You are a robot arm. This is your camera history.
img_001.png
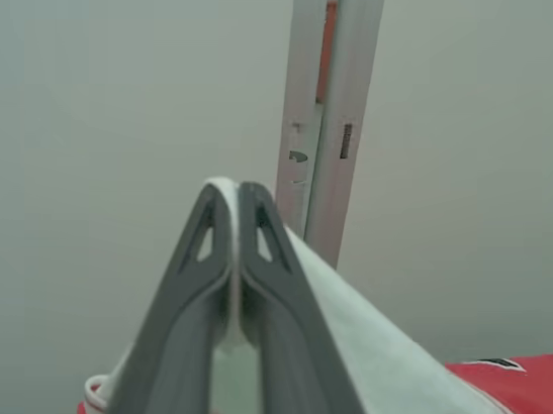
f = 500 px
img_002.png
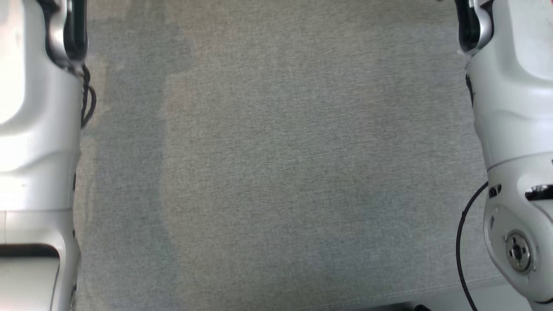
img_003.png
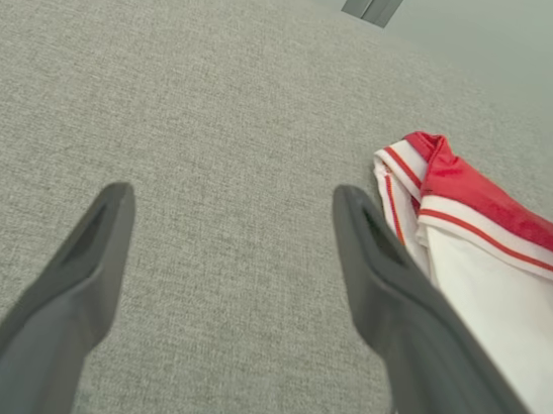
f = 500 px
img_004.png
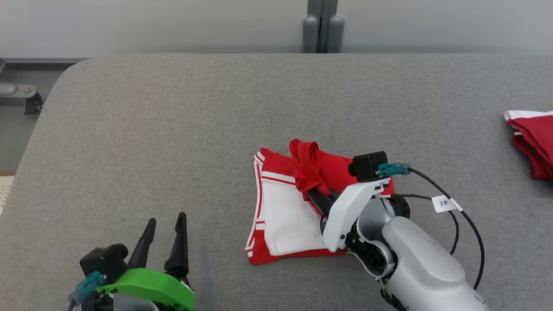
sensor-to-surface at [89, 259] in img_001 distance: 17.2 inches.
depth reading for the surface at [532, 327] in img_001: 25.5 inches.
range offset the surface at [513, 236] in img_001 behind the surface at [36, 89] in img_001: 8.5 inches.
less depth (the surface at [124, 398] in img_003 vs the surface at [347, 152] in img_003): The surface at [124, 398] in img_003.
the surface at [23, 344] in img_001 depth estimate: 17.9 inches.
